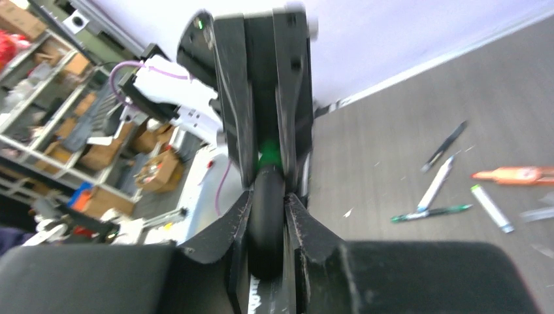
Along the camera's viewing axis, pixel (97, 200) is three hundred thirty-five centimetres out.
When pixel (473, 108) and pixel (236, 239) are compared by camera distance, the farther is pixel (473, 108).
Between pixel (469, 94) and pixel (76, 147), the nearer to the camera turns out to be pixel (469, 94).
Of pixel (510, 196) and pixel (96, 190), the one sitting further away is pixel (96, 190).
